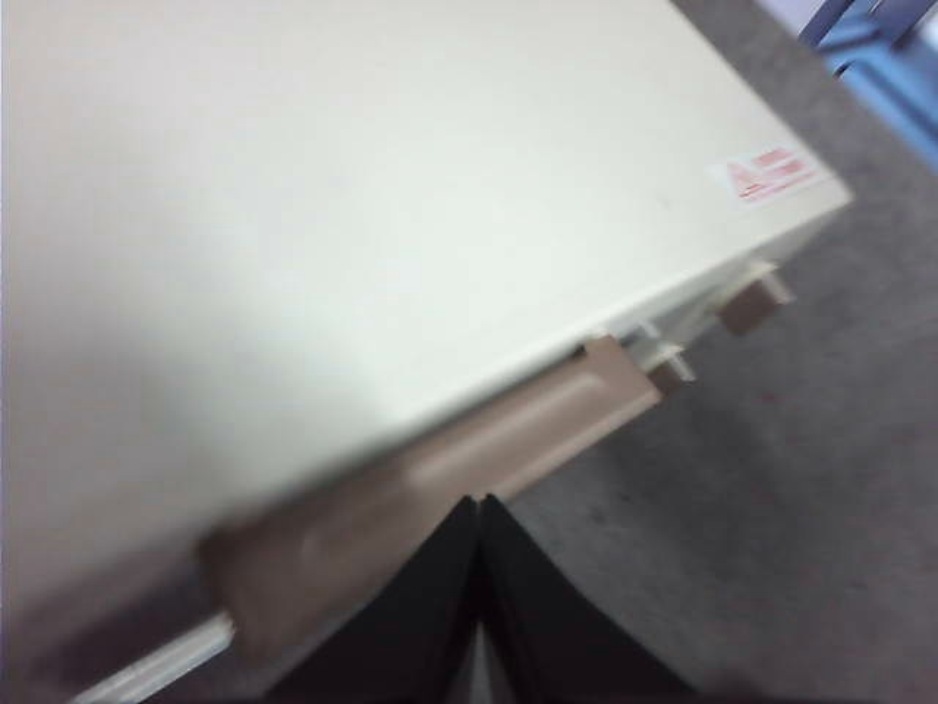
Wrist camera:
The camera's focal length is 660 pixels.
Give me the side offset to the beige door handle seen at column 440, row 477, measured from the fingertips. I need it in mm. left: 11
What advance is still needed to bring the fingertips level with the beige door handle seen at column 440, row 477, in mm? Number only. 43
